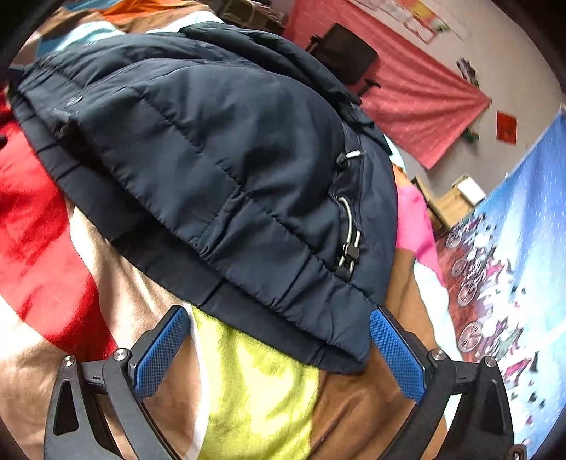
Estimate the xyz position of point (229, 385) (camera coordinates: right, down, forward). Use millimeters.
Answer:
(-24, 68, 89)

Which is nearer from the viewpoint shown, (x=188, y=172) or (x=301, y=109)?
(x=188, y=172)

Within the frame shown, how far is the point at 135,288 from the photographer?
82 mm

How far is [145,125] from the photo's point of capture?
7.6 cm

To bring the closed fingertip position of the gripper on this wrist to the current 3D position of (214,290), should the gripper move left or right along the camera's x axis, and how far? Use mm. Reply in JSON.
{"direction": "left", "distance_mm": 32}

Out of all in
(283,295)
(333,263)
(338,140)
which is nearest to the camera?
(283,295)

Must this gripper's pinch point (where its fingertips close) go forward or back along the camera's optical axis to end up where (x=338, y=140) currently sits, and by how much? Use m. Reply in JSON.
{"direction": "forward", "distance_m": 0.038}

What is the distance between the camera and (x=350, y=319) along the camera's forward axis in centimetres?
11.2

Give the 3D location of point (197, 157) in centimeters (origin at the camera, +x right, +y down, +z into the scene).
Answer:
(-3.7, -4.1, 8.9)

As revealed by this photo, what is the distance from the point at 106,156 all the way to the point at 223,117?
63mm

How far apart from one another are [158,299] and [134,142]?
7.4cm

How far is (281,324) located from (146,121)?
12.1 centimetres

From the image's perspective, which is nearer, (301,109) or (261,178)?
(261,178)

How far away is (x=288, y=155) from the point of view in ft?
0.382

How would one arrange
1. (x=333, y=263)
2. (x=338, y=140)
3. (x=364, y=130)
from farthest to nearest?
(x=364, y=130), (x=338, y=140), (x=333, y=263)

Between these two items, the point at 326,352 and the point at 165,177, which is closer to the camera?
the point at 165,177

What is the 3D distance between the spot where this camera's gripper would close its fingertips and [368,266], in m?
0.064

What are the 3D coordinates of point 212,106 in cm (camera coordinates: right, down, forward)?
(-3.4, -7.2, 9.2)

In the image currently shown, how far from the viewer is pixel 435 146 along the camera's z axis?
1498 millimetres

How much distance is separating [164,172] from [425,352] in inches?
5.16

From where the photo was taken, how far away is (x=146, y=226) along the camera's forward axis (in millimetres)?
90

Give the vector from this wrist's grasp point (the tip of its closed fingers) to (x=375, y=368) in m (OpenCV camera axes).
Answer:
(0.074, 0.058, 0.009)

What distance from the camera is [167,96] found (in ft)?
0.260

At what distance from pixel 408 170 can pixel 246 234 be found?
222.3 cm

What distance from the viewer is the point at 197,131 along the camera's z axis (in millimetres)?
89

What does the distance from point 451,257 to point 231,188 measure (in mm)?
1069

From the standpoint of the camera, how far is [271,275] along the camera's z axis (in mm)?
103
